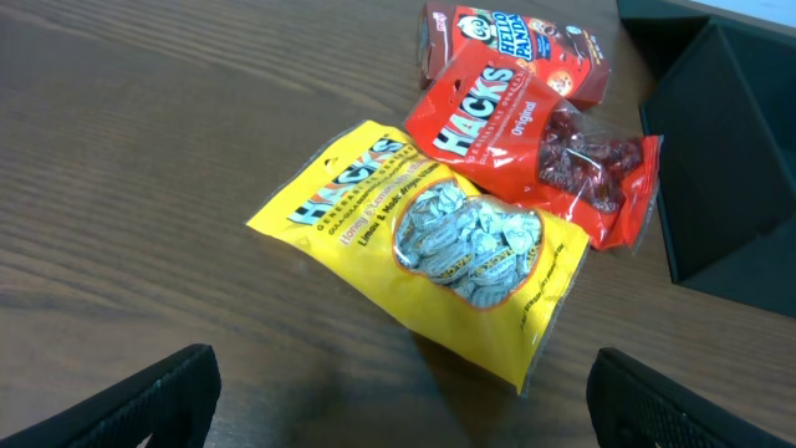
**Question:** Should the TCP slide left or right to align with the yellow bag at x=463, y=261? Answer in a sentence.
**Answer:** To center on the yellow bag at x=463, y=261, the arm must translate right.

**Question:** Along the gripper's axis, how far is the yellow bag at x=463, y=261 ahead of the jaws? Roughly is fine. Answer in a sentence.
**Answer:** Along the tool axis, the yellow bag at x=463, y=261 sits beyond the tool tip by 4 inches.

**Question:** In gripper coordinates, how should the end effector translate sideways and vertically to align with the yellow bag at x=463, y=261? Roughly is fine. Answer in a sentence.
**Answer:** In the gripper frame, pointing the fingers straight at the yellow bag at x=463, y=261 calls for a shift of 1 inch right and 1 inch down.

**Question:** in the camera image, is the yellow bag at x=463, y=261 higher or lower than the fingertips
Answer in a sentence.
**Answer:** In the camera image, the yellow bag at x=463, y=261 appears higher than the fingertips.

